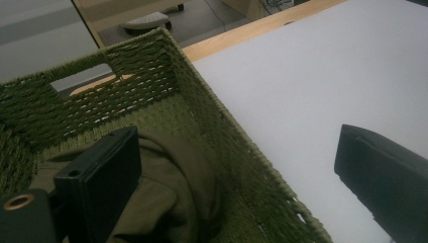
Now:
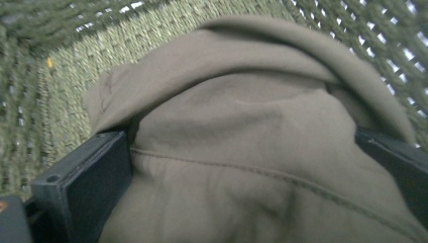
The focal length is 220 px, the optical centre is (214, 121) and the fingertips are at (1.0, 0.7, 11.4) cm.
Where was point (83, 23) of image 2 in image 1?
[69, 130]
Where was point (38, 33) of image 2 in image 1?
[39, 138]
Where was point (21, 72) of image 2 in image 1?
[22, 163]
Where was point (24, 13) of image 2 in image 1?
[34, 128]
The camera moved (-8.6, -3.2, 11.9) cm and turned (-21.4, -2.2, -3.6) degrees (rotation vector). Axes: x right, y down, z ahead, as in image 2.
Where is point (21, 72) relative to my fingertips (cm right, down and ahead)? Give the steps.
Match in image 1: (22, 163)
Lens distortion: small, but the shift is too small to rely on once the turn is undone
Depth ≈ 19.4 cm
Right of the camera ≈ -17.2 cm
Down from the camera ≈ -4.4 cm
From the fingertips = (right, down, depth) - fingertips = (-17.2, -4.4, 19.4) - (1.0, 0.7, 11.4) = (-18.2, -5.1, 8.0) cm
Between the fingers? no
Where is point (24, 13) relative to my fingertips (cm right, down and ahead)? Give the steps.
Match in image 1: (34, 128)
Lens distortion: small
Corrected for the turn = (34, 128) rotated by (21.4, 2.2, 3.6) degrees = (38, 32)
Parallax in y = 32 - 13 = 19 px
Pixels from centre = 32 - 121 = -89 px
Depth = (focal length × move down - pixels from centre × move ahead) / parallax = (220 × (-3.2) - (-89) × 11.9) / 19 = (-704 - (-1059.1)) / 19 = 355.1 / 19 = 18.7 cm
Right of the camera ≈ -16.3 cm
Down from the camera ≈ -9.2 cm
From the fingertips = (right, down, depth) - fingertips = (-16.3, -9.2, 18.7) - (1.0, 0.7, 11.4) = (-17.3, -9.9, 7.3) cm
Between the fingers? no
